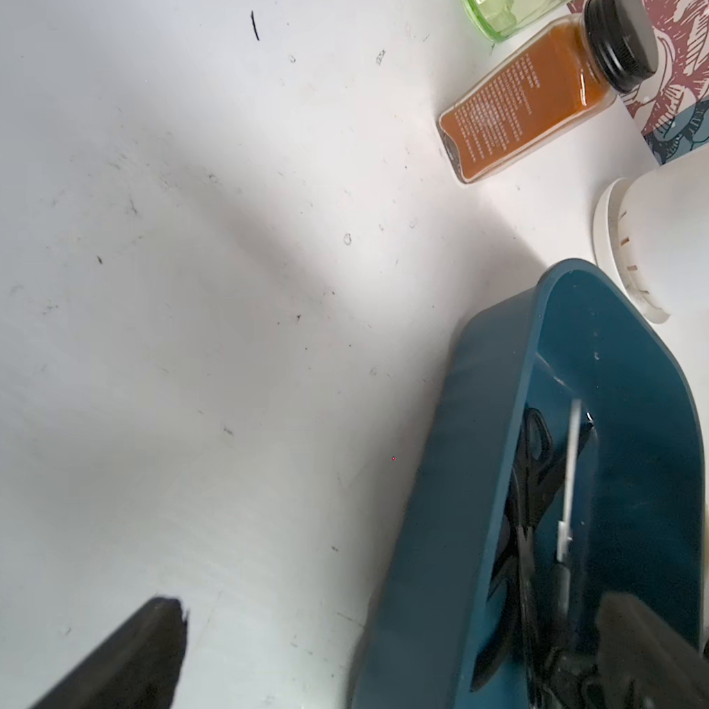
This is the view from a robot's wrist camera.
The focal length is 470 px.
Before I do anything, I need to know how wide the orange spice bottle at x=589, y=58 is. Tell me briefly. Maybe 1.7 in.
